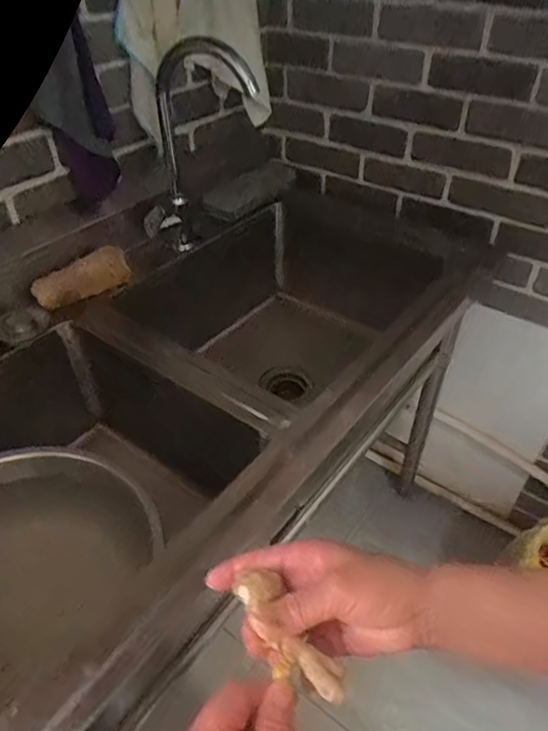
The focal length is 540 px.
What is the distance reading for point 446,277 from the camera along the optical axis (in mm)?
1167

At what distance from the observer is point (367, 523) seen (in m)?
1.446

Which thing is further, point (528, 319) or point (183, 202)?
point (528, 319)

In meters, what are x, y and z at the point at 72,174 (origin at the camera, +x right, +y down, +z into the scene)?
(-0.348, -0.329, 0.927)

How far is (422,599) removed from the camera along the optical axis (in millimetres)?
333

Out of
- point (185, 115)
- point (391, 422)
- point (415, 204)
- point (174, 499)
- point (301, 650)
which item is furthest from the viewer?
point (391, 422)

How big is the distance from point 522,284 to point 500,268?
0.185 ft

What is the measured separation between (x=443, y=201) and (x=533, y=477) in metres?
0.702

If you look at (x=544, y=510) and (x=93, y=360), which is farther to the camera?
(x=544, y=510)

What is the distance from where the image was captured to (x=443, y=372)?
1.310 metres

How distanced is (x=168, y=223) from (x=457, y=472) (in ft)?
3.262

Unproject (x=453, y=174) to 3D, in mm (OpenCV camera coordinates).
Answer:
(355, -378, 1059)

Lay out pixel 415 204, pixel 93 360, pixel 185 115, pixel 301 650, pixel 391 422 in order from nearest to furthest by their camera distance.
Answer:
pixel 301 650, pixel 93 360, pixel 185 115, pixel 415 204, pixel 391 422

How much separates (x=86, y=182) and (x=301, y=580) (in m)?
0.815

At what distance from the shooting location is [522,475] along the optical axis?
4.384ft

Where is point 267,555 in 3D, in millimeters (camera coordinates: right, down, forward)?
(-5, 134, 379)

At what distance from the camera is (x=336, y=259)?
55.58 inches

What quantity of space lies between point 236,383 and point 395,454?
3.265 feet

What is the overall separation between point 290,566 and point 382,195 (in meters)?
1.049

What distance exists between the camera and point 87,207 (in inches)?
37.50

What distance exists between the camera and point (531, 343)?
1160 mm

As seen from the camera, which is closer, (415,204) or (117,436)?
(117,436)

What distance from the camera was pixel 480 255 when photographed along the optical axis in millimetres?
1072
